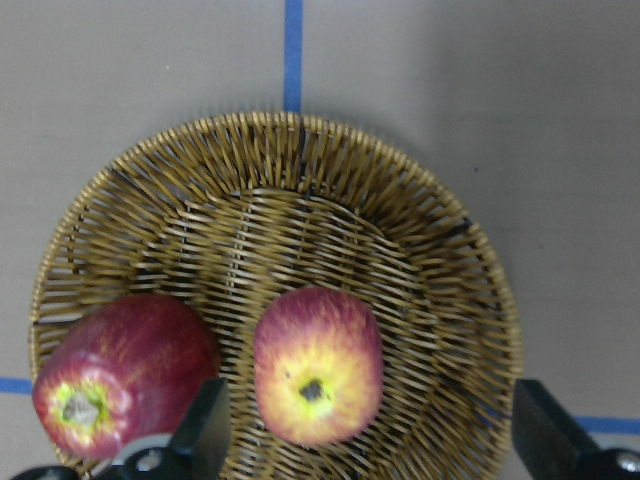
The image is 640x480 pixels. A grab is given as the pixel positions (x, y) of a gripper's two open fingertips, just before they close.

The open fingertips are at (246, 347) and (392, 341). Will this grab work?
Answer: Yes

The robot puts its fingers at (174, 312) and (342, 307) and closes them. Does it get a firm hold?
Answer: No

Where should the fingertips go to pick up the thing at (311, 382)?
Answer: [[238, 354], [401, 352]]

